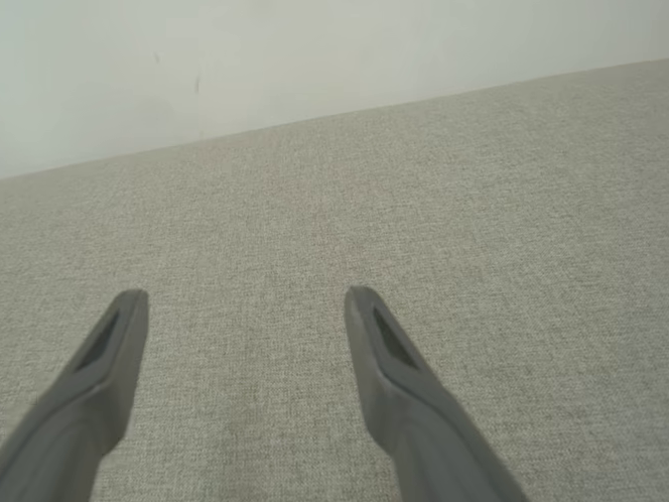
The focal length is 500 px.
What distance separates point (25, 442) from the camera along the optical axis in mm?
64

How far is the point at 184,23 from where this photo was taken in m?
0.50

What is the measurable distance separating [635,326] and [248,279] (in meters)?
0.16

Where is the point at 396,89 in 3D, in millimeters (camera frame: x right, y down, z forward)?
(65, -174, 560)

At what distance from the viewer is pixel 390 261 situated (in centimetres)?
24.3

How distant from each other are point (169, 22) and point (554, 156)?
0.40 metres

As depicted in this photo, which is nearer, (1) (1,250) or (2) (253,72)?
(1) (1,250)

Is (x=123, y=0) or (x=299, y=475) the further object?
(x=123, y=0)

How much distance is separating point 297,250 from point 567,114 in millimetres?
214

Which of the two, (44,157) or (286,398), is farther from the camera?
(44,157)

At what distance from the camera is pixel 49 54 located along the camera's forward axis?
50.5 cm

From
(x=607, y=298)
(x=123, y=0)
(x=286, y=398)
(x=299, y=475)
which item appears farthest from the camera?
(x=123, y=0)

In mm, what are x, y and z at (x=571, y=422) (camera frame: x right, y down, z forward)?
(80, 58, 174)

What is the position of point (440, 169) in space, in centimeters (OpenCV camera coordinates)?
(6.2, -4.8, 30.7)

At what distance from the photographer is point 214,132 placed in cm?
57.1

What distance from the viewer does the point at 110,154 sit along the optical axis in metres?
0.57

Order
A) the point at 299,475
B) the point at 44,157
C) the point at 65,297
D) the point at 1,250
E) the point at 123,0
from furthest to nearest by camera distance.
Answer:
the point at 44,157, the point at 123,0, the point at 1,250, the point at 65,297, the point at 299,475

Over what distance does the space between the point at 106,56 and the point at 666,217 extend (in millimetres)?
514

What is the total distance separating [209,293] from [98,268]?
7.7 cm

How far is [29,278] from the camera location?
0.865ft

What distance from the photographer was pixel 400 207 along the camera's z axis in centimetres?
27.8

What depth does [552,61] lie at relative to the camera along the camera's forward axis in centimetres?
55.5

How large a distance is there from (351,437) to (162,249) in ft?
0.52
